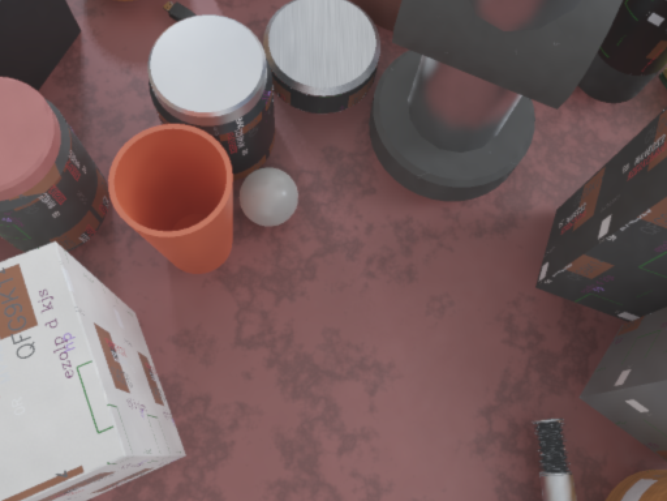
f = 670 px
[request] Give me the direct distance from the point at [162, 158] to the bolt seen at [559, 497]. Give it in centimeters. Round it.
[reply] ~31 cm
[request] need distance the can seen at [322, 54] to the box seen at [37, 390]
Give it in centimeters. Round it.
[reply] ~30 cm
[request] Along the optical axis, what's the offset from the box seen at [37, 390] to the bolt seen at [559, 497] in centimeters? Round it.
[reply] ~12 cm
